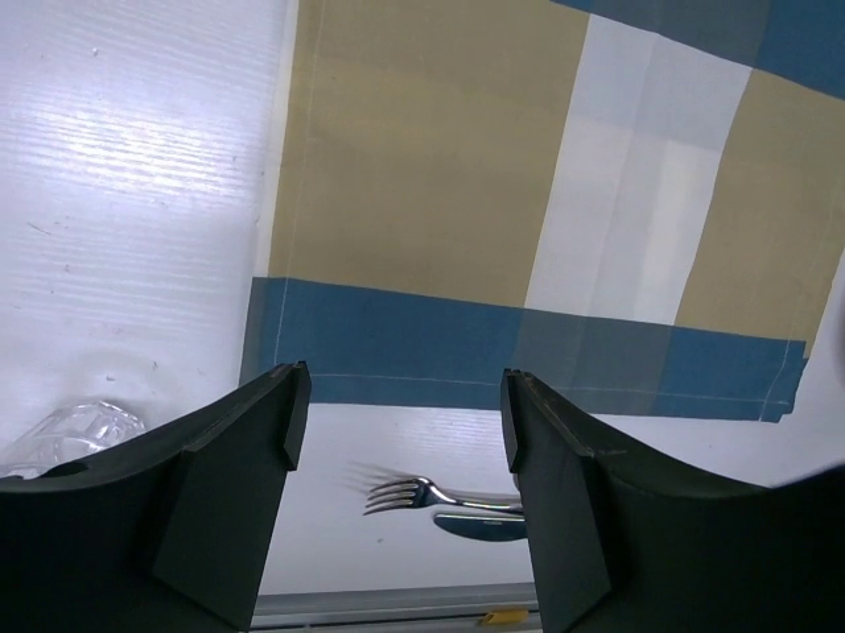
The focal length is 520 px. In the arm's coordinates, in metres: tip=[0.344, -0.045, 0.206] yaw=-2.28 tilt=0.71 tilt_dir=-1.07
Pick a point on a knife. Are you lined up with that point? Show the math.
Knife: at (489, 528)
Spot straight below the gripper: (325, 283)
Gap right in the picture ≈ 0.124 m
Gap up in the picture ≈ -0.204 m
Picture right, in the arm's axes = (cos(yaw), sin(yaw)) = (cos(-2.28), sin(-2.28)) = (-0.651, -0.759)
Picture up, in the arm's axes = (-sin(yaw), cos(yaw)) = (0.759, -0.651)
Move = gap right * picture right + gap up * picture up = 0.124 * (-0.651, -0.759) + (-0.204) * (0.759, -0.651) = (-0.236, 0.039) m
Goal = tip + move = (0.344, -0.045) + (-0.236, 0.039) = (0.108, -0.006) m
Length of the move = sqrt((-0.236)^2 + 0.039^2) = 0.239 m
Lined up (within 0.02 m)? 0.239 >= 0.02, so no
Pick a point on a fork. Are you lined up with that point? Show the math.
Fork: at (415, 491)
Spot straight below the gripper: (325, 283)
Gap right in the picture ≈ 0.062 m
Gap up in the picture ≈ -0.161 m
Picture right, in the arm's axes = (cos(yaw), sin(yaw)) = (cos(-2.28), sin(-2.28)) = (-0.651, -0.759)
Picture up, in the arm's axes = (-sin(yaw), cos(yaw)) = (0.759, -0.651)
Move = gap right * picture right + gap up * picture up = 0.062 * (-0.651, -0.759) + (-0.161) * (0.759, -0.651) = (-0.163, 0.058) m
Goal = tip + move = (0.344, -0.045) + (-0.163, 0.058) = (0.181, 0.013) m
Length of the move = sqrt((-0.163)^2 + 0.058^2) = 0.173 m
Lined up (within 0.02 m)? 0.173 >= 0.02, so no
